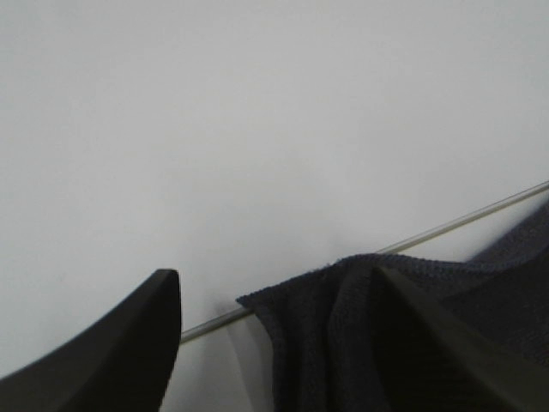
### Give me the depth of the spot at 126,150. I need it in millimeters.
246

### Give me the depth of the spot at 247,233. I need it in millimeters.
203

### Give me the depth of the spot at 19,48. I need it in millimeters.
324

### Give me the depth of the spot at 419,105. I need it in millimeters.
247

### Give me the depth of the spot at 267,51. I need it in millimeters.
295

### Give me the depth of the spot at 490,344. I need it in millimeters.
81

